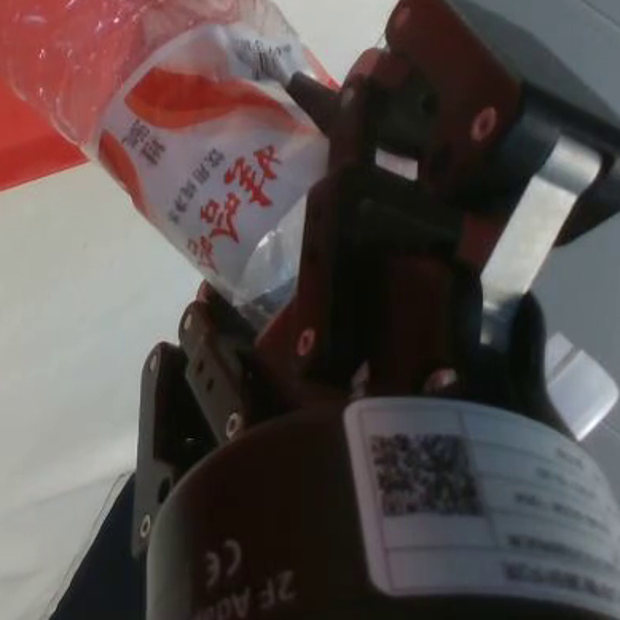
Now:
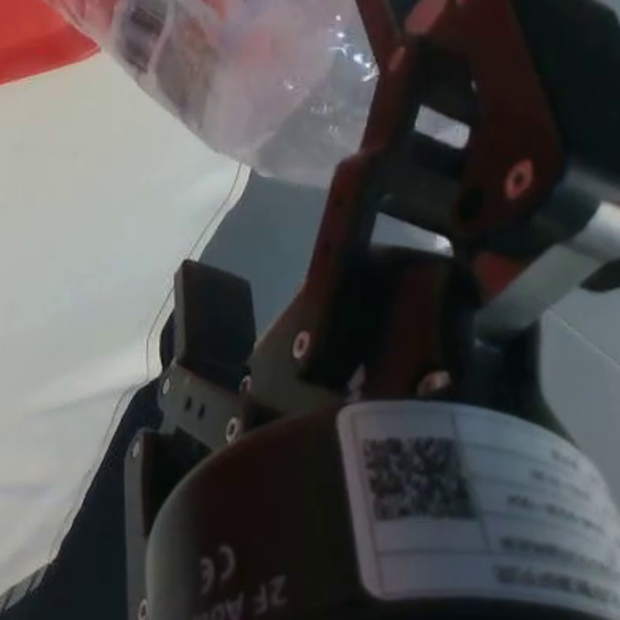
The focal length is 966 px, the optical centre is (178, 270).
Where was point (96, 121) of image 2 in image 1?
[90, 216]
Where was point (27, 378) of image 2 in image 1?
[13, 474]
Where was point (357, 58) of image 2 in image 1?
hidden
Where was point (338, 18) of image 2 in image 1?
hidden
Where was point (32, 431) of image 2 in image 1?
[18, 523]
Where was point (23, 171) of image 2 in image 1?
[10, 273]
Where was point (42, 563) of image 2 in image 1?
out of view
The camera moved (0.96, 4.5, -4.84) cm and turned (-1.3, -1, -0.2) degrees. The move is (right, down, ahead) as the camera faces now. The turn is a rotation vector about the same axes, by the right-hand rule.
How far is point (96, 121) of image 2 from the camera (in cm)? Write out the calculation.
Match in image 1: (90, 216)
Lens distortion: small
With the camera's turn undone = (90, 216) rotated by (1.3, 1, 0.2) degrees = (107, 194)
Shift in y = 194 - 121 = 73 px
Pixels from centre = 194 - 270 = -76 px
Depth = (focal length · move down - pixels from centre · move ahead) / shift = (966 · 4.5 - (-76) · (-4.84)) / 73 = (4347 - 367.84) / 73 = 3979.16 / 73 = 54.5 cm
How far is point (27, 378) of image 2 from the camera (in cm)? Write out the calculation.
Match in image 1: (13, 474)
Lens distortion: small
With the camera's turn undone = (13, 474) rotated by (1.3, 1, 0.2) degrees = (30, 450)
Shift in y = 450 - 378 = 72 px
Pixels from centre = 450 - 270 = 180 px
Depth = (focal length · move down - pixels from centre · move ahead) / shift = (966 · 4.5 - 180 · (-4.84)) / 72 = (4347 - (-871.2)) / 72 = 5218.2 / 72 = 72.5 cm
